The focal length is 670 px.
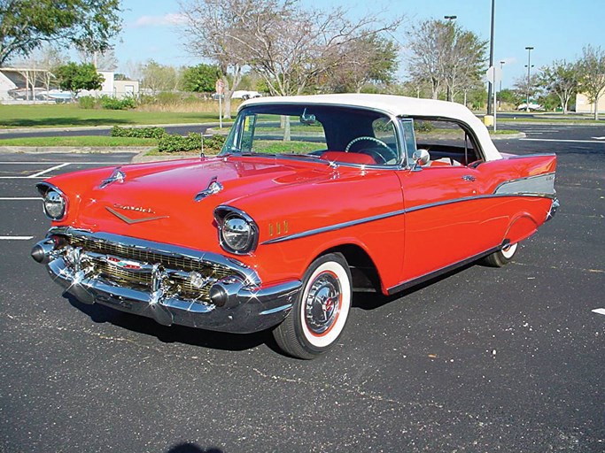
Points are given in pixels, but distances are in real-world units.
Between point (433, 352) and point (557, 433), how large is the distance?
1.11m

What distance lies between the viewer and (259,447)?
121 inches

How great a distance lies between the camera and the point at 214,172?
14.7ft

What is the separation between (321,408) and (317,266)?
34.0 inches

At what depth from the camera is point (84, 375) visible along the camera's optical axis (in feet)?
12.5

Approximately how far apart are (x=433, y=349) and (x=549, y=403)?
88 cm

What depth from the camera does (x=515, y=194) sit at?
5.79 metres

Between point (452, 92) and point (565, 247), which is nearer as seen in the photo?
point (565, 247)

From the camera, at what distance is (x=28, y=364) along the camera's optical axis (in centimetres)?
396

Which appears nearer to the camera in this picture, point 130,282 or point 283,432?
point 283,432

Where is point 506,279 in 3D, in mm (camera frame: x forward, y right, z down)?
(5988, 1820, 471)

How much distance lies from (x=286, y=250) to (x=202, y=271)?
0.47 meters

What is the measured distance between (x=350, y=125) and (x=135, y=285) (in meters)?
2.05

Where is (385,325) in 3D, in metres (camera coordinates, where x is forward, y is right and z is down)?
(4.71, 0.59, 0.69)

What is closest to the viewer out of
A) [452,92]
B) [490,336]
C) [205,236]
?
[205,236]

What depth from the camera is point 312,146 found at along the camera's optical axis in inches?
201

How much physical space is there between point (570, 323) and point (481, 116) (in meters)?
42.0

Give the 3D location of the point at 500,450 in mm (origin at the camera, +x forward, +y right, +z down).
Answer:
(3062, 906, 1026)

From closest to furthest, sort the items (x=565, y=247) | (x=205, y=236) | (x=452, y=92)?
(x=205, y=236) → (x=565, y=247) → (x=452, y=92)

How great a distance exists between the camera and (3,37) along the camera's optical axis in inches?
1053

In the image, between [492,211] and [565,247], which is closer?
[492,211]

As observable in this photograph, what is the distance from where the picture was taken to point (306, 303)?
13.0 feet

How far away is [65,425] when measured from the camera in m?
3.25
